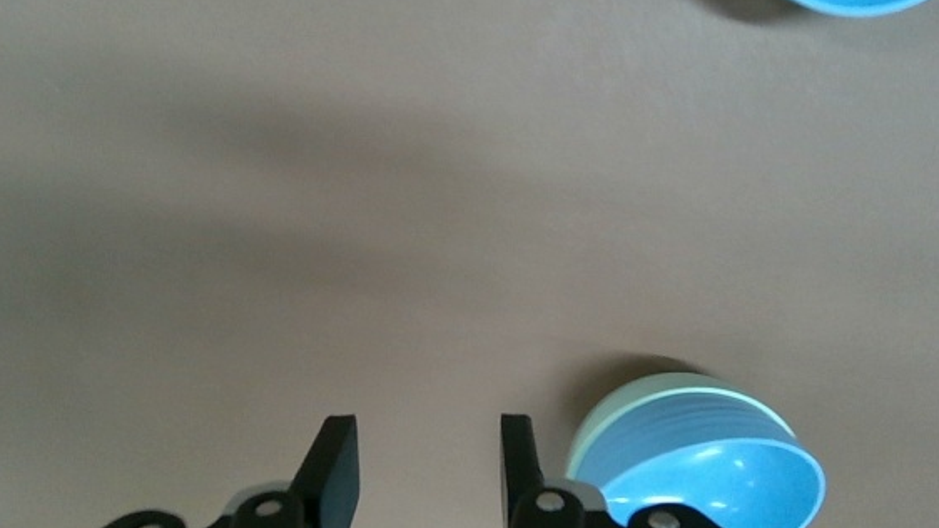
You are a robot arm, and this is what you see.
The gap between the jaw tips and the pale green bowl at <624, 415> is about 20.7 cm.
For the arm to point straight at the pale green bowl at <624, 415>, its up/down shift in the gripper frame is 6.4 cm down.
